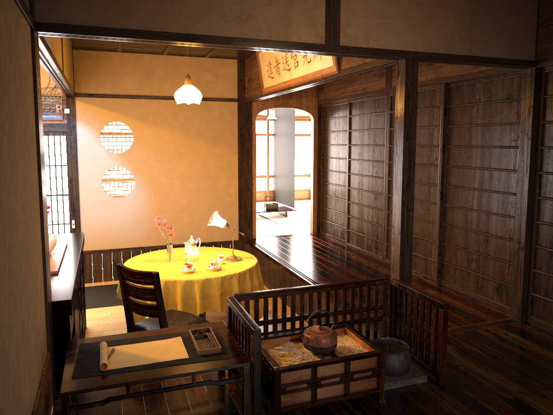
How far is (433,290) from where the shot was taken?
15.2ft

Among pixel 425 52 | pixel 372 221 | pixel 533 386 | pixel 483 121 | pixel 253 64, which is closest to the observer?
pixel 533 386

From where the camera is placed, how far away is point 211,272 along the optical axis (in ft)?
14.4

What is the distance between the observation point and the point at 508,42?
3.52m

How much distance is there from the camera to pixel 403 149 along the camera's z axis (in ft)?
10.8

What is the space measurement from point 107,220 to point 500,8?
515cm

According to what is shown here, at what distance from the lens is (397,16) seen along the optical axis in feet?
10.5

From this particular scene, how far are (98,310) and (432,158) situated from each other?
3.97 m

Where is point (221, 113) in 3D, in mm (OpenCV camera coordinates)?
(-783, -1129, 6772)

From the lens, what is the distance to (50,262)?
353cm

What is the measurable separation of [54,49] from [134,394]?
2596 millimetres

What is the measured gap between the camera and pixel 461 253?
4553 millimetres

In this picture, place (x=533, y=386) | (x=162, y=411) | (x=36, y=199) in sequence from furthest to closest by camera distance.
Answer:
(x=533, y=386), (x=162, y=411), (x=36, y=199)

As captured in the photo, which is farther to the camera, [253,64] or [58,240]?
[253,64]

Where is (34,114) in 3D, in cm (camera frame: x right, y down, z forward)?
(-122, -40, 241)

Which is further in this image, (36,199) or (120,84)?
(120,84)

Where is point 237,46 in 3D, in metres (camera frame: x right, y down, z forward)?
(-0.23, -0.88, 2.85)

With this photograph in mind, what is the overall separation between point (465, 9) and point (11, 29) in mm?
2880

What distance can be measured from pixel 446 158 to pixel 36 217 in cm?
371

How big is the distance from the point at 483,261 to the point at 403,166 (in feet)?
5.24

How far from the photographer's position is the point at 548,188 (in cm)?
364

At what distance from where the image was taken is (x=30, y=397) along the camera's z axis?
1975mm

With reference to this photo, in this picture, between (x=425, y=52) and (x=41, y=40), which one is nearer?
(x=41, y=40)
